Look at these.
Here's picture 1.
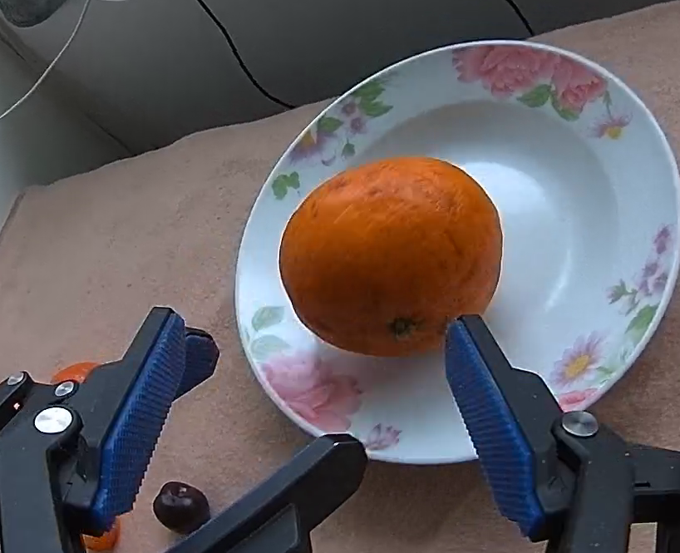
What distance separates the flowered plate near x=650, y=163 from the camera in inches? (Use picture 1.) Approx. 5.9 inches.
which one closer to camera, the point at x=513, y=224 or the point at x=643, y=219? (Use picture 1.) The point at x=643, y=219.
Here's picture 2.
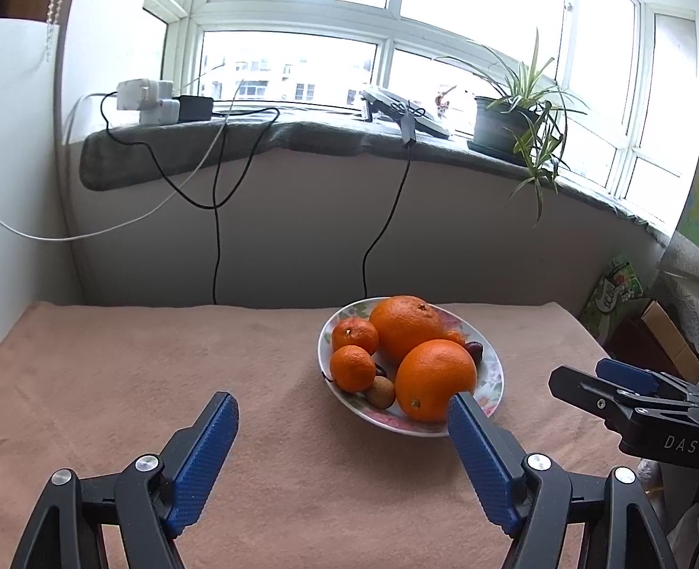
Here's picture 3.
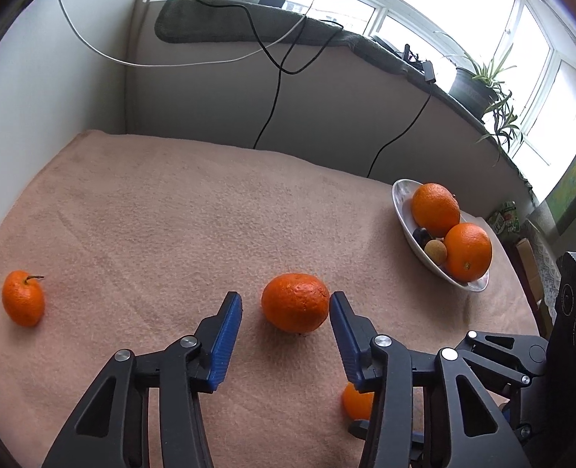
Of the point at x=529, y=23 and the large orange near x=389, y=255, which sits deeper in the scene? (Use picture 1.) The point at x=529, y=23.
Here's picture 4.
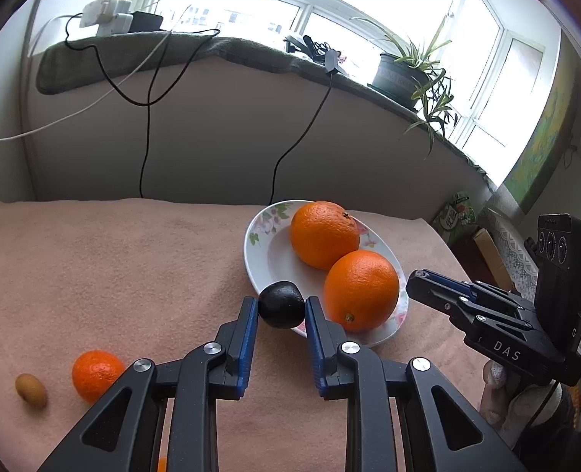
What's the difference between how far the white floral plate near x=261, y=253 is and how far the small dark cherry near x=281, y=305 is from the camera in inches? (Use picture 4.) Approx. 3.9 inches.
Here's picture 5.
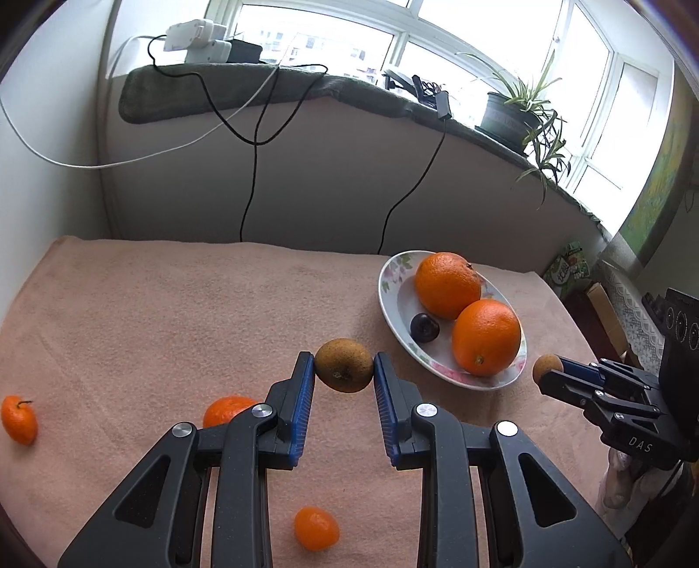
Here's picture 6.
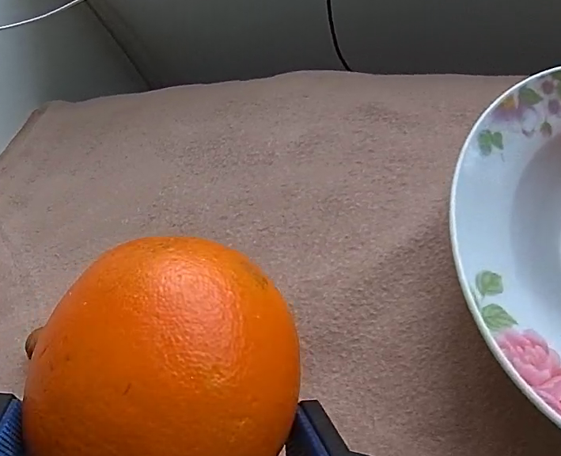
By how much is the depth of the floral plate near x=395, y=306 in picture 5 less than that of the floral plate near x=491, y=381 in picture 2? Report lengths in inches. 1.5 inches.
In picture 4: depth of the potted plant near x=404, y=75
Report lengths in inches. Approx. 15.7 inches.
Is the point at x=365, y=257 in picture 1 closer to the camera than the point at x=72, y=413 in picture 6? No.
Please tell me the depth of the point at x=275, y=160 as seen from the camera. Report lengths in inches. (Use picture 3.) Approx. 10.3 inches.
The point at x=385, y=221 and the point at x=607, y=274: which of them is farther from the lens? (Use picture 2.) The point at x=607, y=274.
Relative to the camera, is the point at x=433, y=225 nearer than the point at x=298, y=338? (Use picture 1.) Yes.
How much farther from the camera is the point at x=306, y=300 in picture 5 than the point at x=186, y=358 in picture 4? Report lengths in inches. 6.9 inches.
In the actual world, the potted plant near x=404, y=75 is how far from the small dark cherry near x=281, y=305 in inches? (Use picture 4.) Approx. 22.2 inches.
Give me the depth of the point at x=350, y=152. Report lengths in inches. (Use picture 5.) Approx. 14.1 inches.
